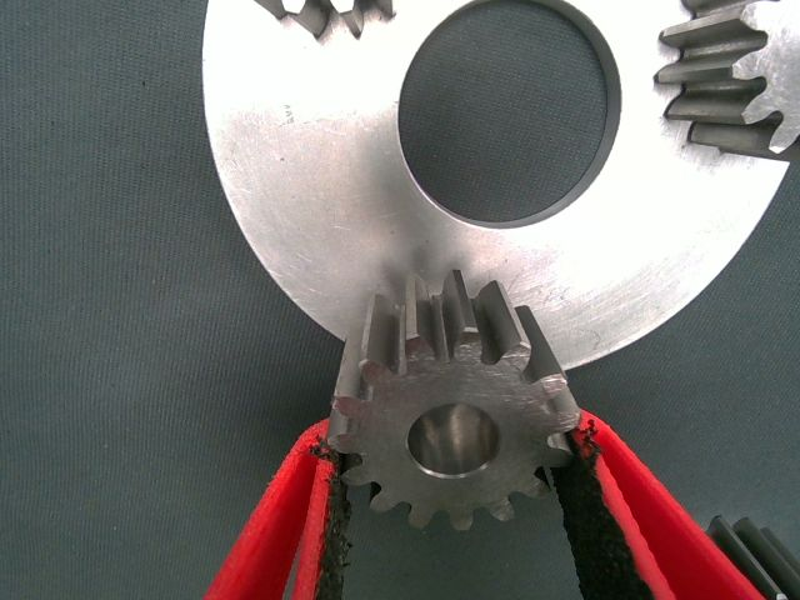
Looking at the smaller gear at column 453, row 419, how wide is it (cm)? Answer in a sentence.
In reality, the smaller gear at column 453, row 419 is 3.8 centimeters wide.

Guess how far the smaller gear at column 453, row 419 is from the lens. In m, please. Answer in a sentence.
In this image, the depth of the smaller gear at column 453, row 419 is roughly 0.085 meters.

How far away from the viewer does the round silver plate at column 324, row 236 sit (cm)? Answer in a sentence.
The z-distance from the camera to the round silver plate at column 324, row 236 is 11.6 centimeters.

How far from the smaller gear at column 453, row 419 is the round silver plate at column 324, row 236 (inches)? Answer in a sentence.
The straight-line distance between the round silver plate at column 324, row 236 and the smaller gear at column 453, row 419 is 2.2 inches.

